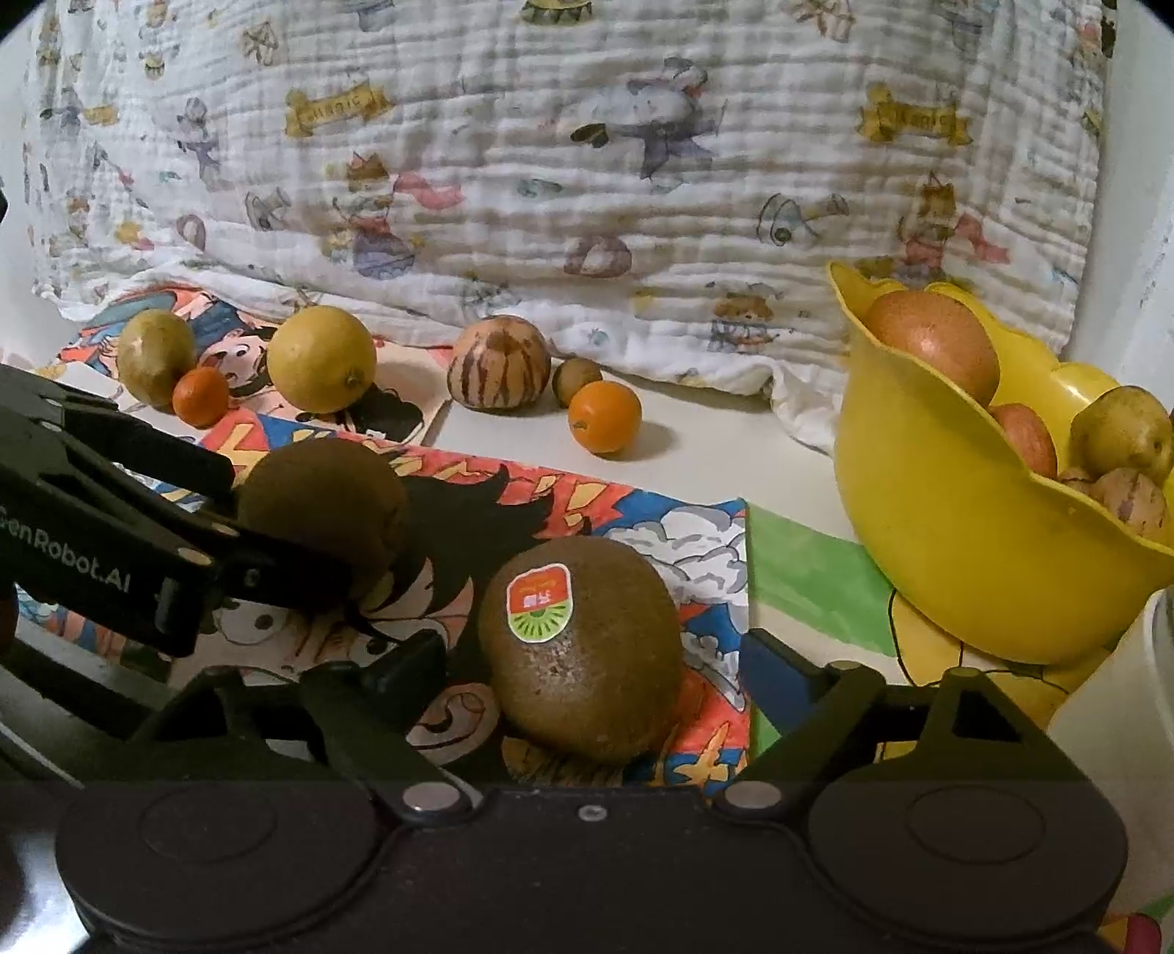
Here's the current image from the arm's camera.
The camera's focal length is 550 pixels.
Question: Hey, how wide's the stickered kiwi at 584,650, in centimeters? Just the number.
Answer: 5.2

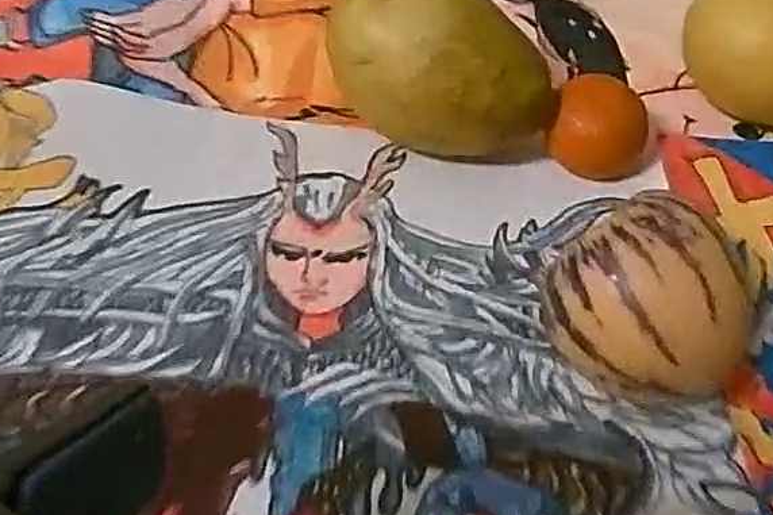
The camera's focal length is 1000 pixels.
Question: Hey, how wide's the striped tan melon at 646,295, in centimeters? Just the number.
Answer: 5.2

